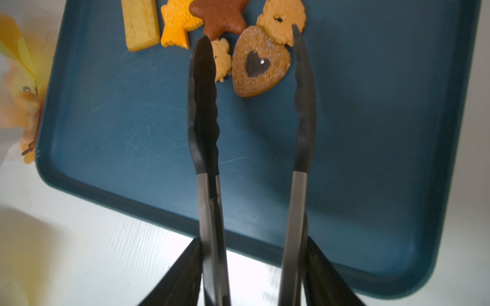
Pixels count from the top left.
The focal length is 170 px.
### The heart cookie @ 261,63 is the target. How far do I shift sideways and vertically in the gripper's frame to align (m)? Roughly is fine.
The alignment correction needed for the heart cookie @ 261,63 in the gripper's own frame is 0.01 metres to the right and 0.08 metres up.

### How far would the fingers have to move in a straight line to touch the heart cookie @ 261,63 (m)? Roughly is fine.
The separation between the fingertips and the heart cookie @ 261,63 measures 0.13 metres.

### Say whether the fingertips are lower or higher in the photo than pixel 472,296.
In the photo, the fingertips appear higher than pixel 472,296.

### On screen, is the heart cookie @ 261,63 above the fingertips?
Yes.

